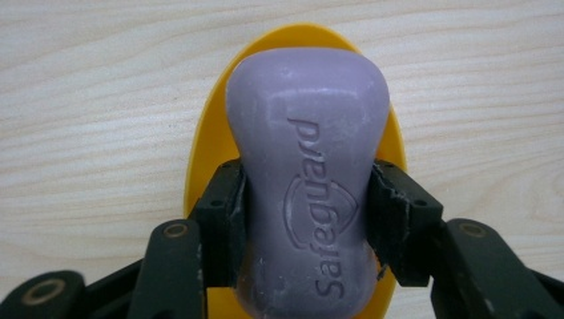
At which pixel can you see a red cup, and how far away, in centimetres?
Not visible
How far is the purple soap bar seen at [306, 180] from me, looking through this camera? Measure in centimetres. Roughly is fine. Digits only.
8
